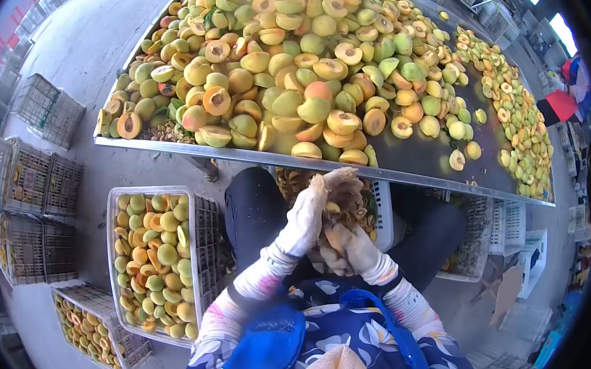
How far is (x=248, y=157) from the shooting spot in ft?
1.331

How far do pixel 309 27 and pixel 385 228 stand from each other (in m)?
0.597

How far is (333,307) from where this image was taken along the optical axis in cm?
33.2

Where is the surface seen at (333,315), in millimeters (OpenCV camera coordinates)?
(69, 226, 314)

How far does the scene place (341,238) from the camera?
30.9 cm

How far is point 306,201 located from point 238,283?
0.597 ft

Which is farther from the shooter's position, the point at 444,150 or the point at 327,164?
the point at 444,150

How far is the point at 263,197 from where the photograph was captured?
16.86 inches

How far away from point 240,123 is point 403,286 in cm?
44.5

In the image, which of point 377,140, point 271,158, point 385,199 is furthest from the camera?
point 385,199

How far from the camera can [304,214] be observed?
0.283m

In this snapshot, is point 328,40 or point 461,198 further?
point 461,198

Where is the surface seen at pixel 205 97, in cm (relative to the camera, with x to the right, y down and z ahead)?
(-18.0, -17.7, 37.6)

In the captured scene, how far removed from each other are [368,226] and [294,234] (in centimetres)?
44.5

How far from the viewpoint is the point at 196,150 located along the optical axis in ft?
1.299

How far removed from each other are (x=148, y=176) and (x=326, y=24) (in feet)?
3.088

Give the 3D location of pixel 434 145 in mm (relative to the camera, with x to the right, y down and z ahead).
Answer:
(403, -106, 510)

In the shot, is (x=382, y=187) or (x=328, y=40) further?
(x=382, y=187)

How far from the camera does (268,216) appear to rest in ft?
1.398

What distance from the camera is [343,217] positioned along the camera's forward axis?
24.61 inches

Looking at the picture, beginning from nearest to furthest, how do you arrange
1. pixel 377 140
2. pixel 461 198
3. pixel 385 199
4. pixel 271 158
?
pixel 271 158 < pixel 377 140 < pixel 385 199 < pixel 461 198

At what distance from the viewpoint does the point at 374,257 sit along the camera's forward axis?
1.014 feet

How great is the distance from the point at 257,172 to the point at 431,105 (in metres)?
0.510
